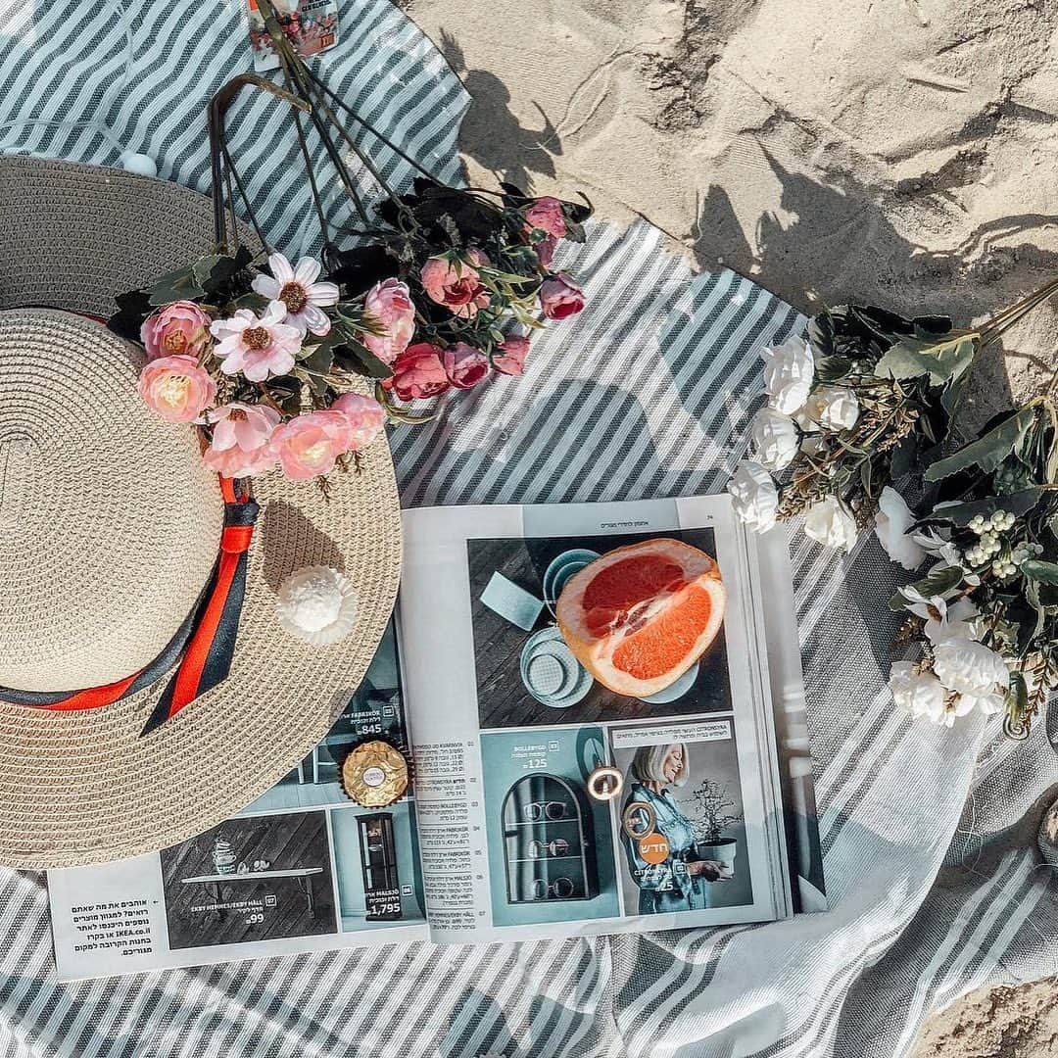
required jaw opening for the halved grapefruit: 3.9 in
farther object (the bouquet of pink flowers | the halved grapefruit): the halved grapefruit
longest side of the open magazine: 19.1 in
